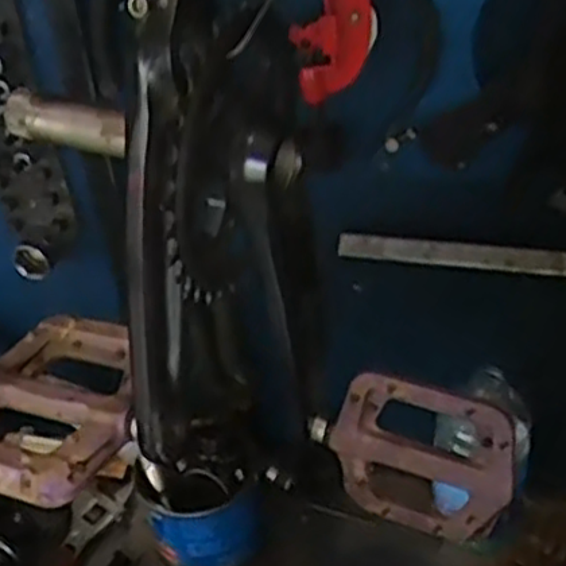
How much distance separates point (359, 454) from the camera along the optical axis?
48.5 cm

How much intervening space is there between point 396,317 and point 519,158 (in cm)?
16.9

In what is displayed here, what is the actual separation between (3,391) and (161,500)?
0.942 feet

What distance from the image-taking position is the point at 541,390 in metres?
0.718

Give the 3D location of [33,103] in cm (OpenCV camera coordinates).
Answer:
(-11.8, -8.5, 41.1)

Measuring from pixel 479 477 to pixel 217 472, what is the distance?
30.1cm

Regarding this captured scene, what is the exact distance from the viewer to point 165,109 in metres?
0.329

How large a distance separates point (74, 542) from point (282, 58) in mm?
533

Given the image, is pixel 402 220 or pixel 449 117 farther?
pixel 402 220

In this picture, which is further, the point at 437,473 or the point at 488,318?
the point at 488,318

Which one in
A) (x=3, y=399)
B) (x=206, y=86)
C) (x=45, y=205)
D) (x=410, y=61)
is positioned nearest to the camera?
(x=206, y=86)

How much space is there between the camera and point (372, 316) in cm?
71.9

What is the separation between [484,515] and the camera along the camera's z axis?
46.9 centimetres

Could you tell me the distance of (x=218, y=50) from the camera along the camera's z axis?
339 mm

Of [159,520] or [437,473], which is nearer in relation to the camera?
[437,473]

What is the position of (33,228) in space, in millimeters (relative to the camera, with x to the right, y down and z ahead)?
(-215, -47, 742)

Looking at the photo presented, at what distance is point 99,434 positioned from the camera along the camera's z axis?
41.5 cm

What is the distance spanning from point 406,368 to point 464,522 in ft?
0.897

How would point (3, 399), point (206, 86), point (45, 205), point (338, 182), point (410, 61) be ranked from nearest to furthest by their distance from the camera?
1. point (206, 86)
2. point (3, 399)
3. point (410, 61)
4. point (338, 182)
5. point (45, 205)

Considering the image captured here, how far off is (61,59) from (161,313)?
1.075 feet

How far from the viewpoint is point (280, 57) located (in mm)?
403

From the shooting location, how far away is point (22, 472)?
40.4cm

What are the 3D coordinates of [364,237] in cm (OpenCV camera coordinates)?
(6.1, -3.4, 66.2)
